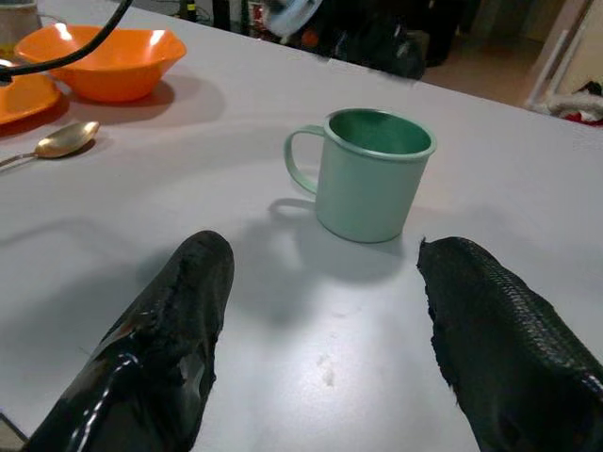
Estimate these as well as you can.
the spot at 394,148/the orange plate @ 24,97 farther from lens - The orange plate @ 24,97.
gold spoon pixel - 57,140
